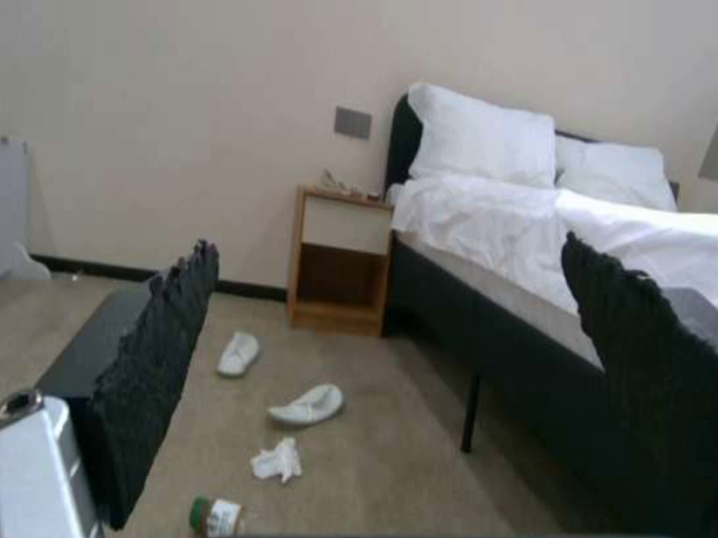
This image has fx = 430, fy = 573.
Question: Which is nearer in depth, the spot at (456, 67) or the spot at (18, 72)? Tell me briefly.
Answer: The spot at (18, 72) is nearer the lens.

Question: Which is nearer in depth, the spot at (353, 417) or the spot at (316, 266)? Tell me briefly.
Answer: The spot at (353, 417) is nearer the lens.

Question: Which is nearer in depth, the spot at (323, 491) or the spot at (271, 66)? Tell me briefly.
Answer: The spot at (323, 491) is nearer the lens.

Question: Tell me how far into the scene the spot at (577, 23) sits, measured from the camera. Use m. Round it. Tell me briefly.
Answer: Maybe 2.1 metres.

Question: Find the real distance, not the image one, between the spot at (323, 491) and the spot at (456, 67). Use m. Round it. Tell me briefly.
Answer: Looks like 1.7 metres.

